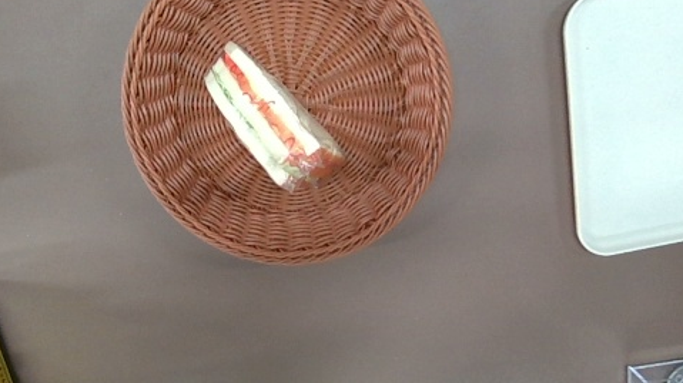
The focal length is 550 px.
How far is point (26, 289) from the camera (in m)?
0.600
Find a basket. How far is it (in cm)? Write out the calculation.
Location: (177, 157)
Opposite edges: (121, 96), (451, 96)
Size in the image = 451 - 121 = 330 px
Actual size ≈ 29.0 cm
Distance = focal length · actual size / size in the image = 550 · 29.0 / 330 = 48.3 cm
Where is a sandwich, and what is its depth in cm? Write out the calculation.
Location: (271, 133)
Opposite edges: (242, 142), (292, 95)
Size in the image = √((292 - 242)² + (142 - 95)²) = 69 px
Actual size ≈ 5.6 cm
Distance = focal length · actual size / size in the image = 550 · 5.6 / 69 = 44.6 cm
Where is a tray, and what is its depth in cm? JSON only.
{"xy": [676, 106], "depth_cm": 54.1}
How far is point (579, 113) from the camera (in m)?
0.542
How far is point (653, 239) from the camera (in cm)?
58.0
